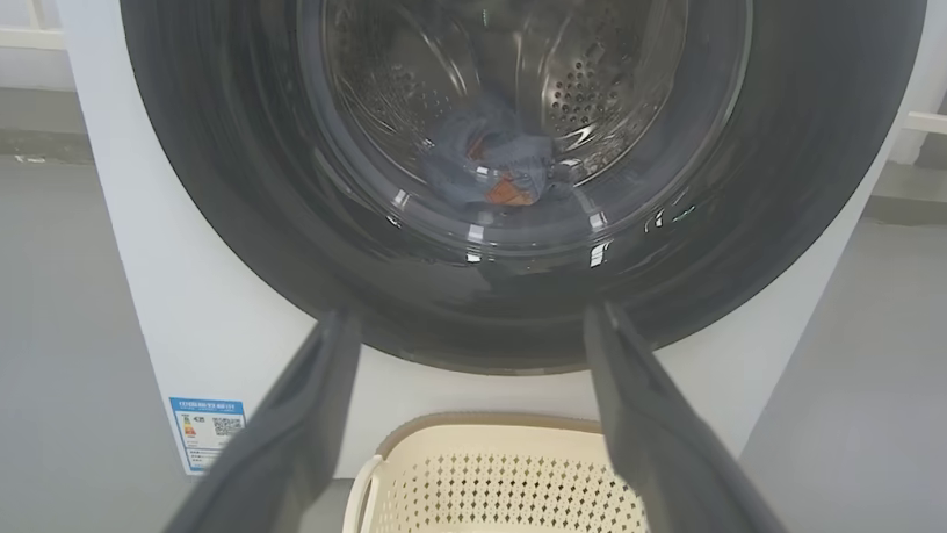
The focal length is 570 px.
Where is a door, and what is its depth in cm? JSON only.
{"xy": [825, 105], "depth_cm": 36.7}
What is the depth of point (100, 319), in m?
0.803
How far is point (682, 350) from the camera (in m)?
0.532
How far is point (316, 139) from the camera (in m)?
0.395
